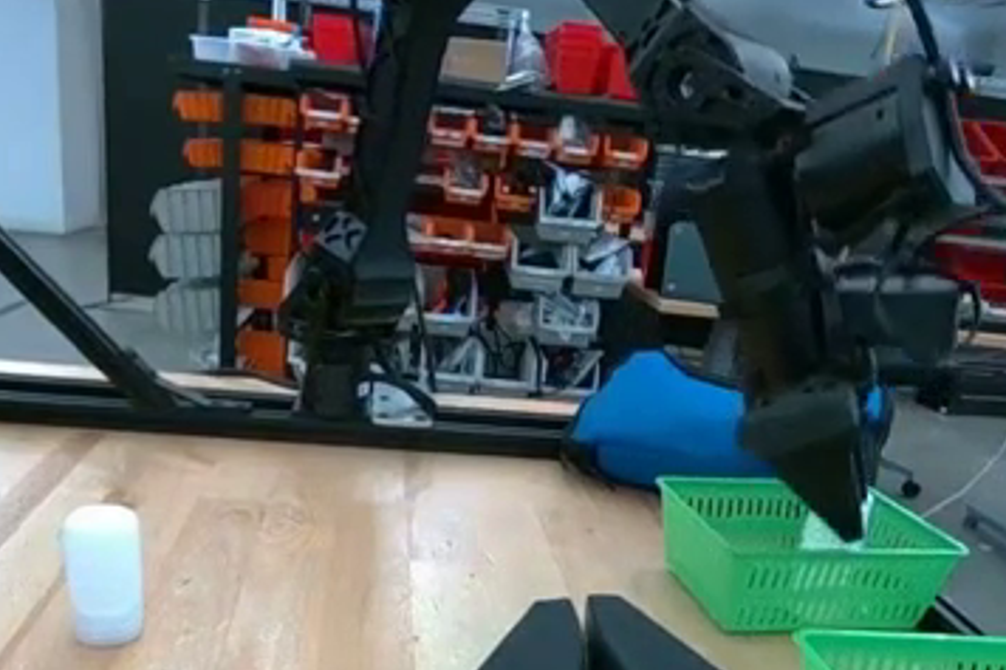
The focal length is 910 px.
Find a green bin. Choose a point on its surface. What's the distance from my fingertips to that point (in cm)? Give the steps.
Where the fingertips would meet: at (577, 630), depth ≈ 10.9 cm
Green bin: at (770, 586), depth ≈ 49.5 cm
Forward = object depth - fingertip depth = 49.5 - 10.9 = 38.6 cm
Right of the fingertips ≈ 14.2 cm
Down from the fingertips ≈ 4.2 cm
Distance = √(forward² + right² + down²) = √(38.6² + 14.2² + 4.2²) = 41.3 cm
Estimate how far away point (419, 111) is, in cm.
64.5
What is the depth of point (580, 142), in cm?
219.4
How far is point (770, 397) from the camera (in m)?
0.482
